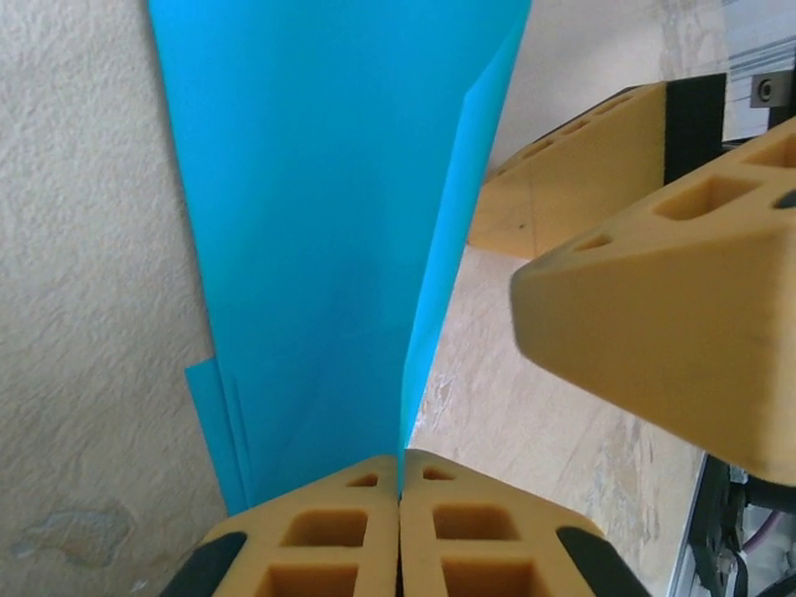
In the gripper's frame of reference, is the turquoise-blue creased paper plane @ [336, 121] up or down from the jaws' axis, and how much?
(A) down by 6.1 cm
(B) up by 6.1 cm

(B) up by 6.1 cm

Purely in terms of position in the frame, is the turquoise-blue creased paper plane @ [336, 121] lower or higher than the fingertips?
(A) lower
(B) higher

(B) higher

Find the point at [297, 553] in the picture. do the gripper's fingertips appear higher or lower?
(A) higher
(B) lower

(A) higher

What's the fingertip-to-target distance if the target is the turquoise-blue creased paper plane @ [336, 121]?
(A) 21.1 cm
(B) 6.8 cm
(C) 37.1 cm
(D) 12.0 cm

(B) 6.8 cm

